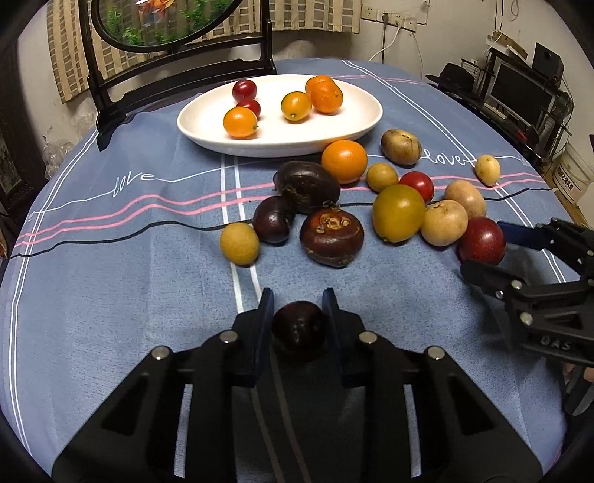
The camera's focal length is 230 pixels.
depth from camera for the surface at (415, 338)
A) 0.071 m B) 0.114 m
B)
what's the gap in depth from the surface at (278, 160) to the surface at (403, 57)
A) 2.502 m B) 1.007 m C) 0.639 m D) 1.587 m
C)
camera to the surface at (239, 213) distance pls
A) 0.349 m B) 0.171 m
B)
Quick one: depth of the surface at (400, 340)?
A) 0.026 m B) 0.241 m C) 0.054 m D) 0.114 m
D)
